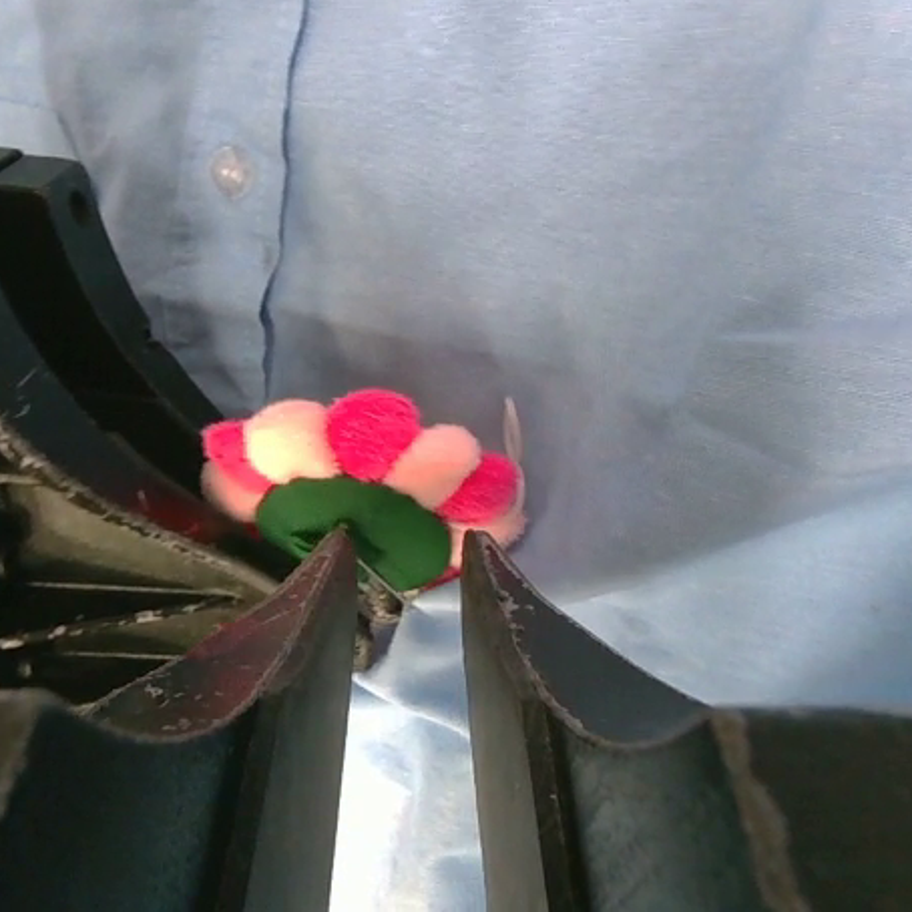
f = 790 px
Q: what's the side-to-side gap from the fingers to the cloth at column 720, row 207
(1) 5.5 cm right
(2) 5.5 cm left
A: 1
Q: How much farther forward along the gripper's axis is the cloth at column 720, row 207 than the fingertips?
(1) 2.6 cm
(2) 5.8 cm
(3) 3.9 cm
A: 3
